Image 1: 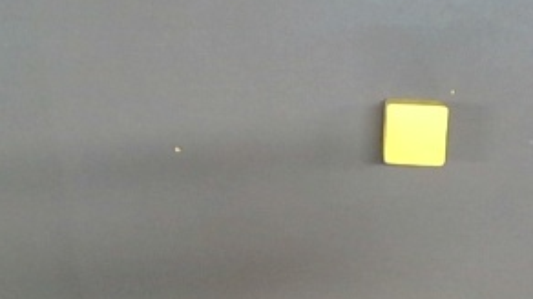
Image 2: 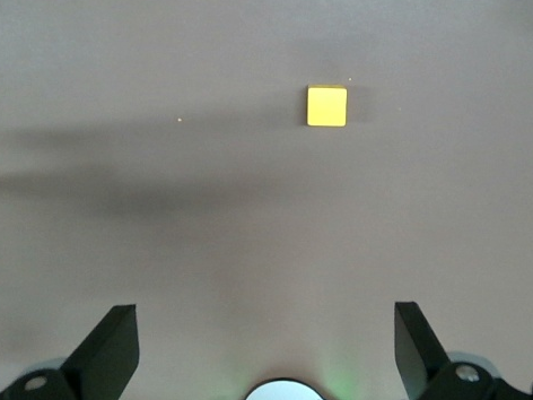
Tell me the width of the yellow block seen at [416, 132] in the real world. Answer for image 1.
5.4 centimetres.
